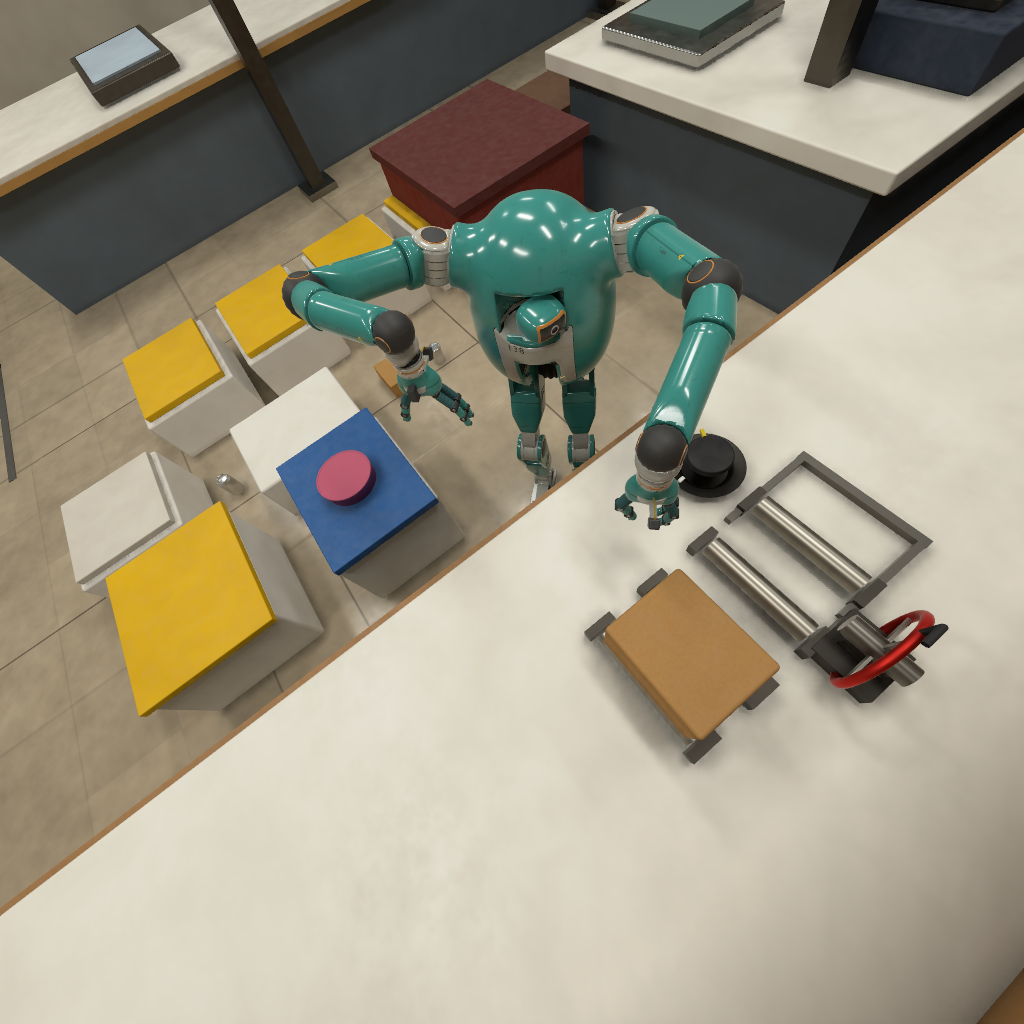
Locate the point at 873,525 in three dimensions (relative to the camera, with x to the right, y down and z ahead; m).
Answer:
(0.782, 0.029, 0.940)

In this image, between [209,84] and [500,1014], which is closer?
[500,1014]

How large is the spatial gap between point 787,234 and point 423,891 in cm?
273.5

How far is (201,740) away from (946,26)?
12.954ft

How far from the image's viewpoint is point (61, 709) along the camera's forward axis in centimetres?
203.8

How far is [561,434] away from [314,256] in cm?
193.7

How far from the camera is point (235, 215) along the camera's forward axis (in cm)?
367.5

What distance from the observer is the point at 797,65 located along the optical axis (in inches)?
73.83

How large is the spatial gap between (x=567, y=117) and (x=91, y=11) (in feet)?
17.179

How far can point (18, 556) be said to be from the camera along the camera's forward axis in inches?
98.31

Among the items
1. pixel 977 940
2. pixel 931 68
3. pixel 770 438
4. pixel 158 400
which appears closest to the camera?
pixel 977 940

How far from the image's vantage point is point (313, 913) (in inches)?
32.18

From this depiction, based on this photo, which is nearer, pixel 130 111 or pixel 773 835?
pixel 773 835

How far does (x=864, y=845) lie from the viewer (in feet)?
2.382

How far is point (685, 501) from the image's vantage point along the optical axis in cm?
103.7

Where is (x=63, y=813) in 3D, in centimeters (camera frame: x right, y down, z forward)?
(-189.0, 127.1, 183.1)

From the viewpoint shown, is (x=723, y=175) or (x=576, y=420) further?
(x=723, y=175)

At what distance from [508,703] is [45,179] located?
460.4cm

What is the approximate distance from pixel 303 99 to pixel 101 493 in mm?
3460

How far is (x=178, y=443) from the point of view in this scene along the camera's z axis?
247.1 cm

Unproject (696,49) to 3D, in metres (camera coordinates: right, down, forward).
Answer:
(0.833, -2.088, 1.962)

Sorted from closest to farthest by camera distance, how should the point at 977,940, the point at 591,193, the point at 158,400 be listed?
the point at 977,940
the point at 158,400
the point at 591,193

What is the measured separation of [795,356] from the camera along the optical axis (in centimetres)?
115.7
